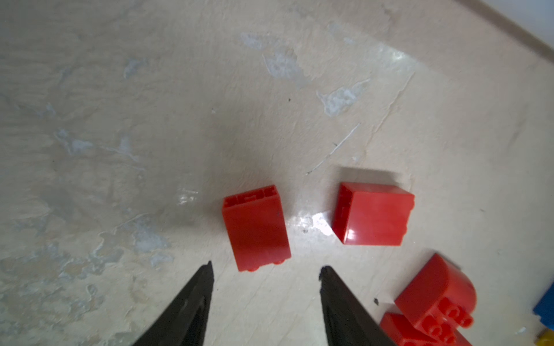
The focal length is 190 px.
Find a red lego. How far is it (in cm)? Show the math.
Location: (256, 227)
Edges: (228, 236), (284, 222)
Size in pixels = sqrt((284 - 228)**2 + (236 - 222)**2) = 58 px
Real size ~ 3.1 cm
Distance = focal length * real size / size in pixels = 190 * 3.1 / 58 = 10.2 cm
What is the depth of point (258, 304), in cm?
13.5
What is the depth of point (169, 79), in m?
0.097
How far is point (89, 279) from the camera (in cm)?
11.6
